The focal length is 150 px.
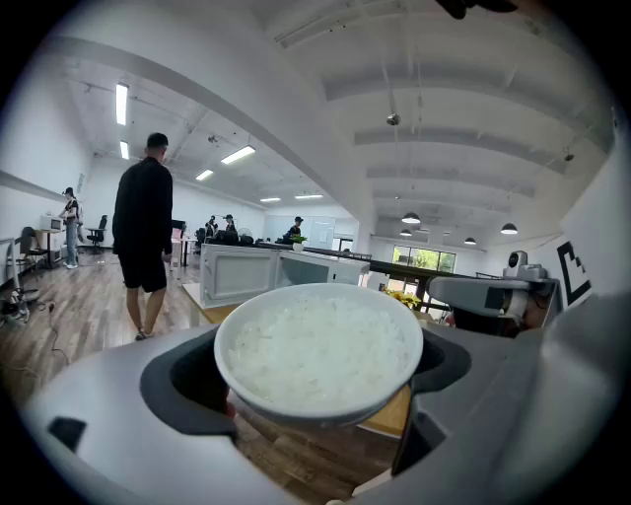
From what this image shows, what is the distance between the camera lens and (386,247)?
6.023m

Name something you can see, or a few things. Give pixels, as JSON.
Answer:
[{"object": "bowl", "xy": [319, 351]}]

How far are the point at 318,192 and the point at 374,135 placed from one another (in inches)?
109.25

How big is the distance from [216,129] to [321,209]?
418.8 centimetres

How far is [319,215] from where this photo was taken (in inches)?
218.86

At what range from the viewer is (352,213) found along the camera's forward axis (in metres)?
4.117

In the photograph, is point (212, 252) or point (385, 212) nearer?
point (212, 252)

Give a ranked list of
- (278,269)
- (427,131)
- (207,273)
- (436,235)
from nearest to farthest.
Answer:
(207,273) < (278,269) < (427,131) < (436,235)

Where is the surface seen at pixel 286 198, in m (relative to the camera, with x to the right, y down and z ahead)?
(-1.161, -2.129, 5.815)

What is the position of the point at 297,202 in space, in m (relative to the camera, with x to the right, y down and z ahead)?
(-0.719, -1.962, 5.851)

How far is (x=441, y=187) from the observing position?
3.683 m

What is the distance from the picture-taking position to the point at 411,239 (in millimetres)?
5689

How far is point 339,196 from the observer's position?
120.90 inches

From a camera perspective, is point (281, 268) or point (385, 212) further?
point (385, 212)

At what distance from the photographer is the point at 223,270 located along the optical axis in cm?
53.8

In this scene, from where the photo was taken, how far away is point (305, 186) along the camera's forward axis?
5.152 m

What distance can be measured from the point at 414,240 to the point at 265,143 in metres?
6.369

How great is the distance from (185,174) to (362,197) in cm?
592.8
